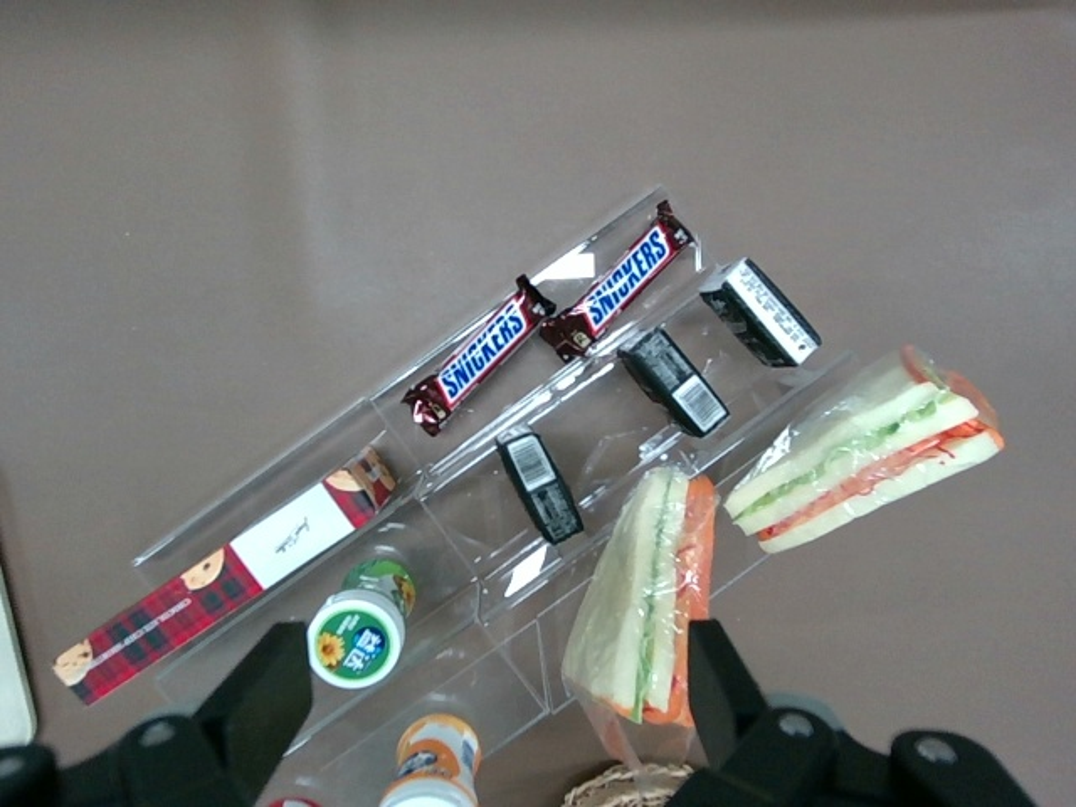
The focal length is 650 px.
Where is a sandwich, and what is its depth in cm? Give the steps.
Pixel: (905, 424)
Endpoints: (726, 504), (975, 390)
Span in the image = √((975 - 726)² + (504 - 390)²) = 274 px
Real span ≈ 14.6 cm
Distance = focal length × real span / span in the image = 650 × 14.6 / 274 = 34.6 cm
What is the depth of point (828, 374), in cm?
54.8
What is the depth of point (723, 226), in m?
0.54
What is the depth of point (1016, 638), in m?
0.57
